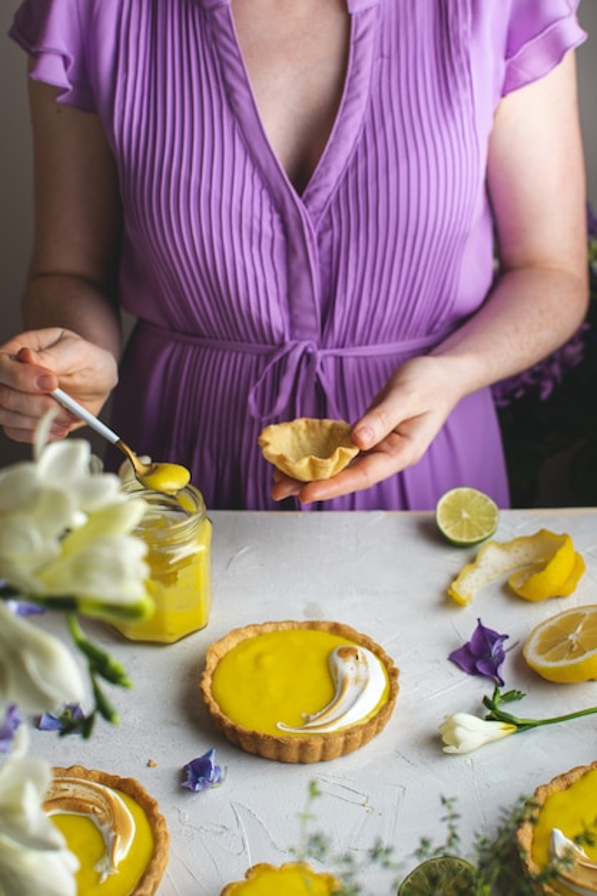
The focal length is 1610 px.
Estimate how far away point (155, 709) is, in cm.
95.6
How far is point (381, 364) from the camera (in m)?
1.232
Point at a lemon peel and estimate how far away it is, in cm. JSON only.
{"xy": [523, 567], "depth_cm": 107.1}
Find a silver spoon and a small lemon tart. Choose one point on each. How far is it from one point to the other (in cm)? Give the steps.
Silver spoon: at (141, 470), depth ~ 102.1 cm
Small lemon tart: at (299, 689), depth ~ 95.3 cm
Offset in the image plane ~ 16.4 cm
Depth offset = 102.1 - 95.3 = 6.8 cm
Straight-line distance = sqrt(offset in the image plane**2 + depth offset**2) = sqrt(16.4**2 + 6.8**2) = 17.8 cm
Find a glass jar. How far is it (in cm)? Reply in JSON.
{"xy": [173, 564], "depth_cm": 98.3}
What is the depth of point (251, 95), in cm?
114.6
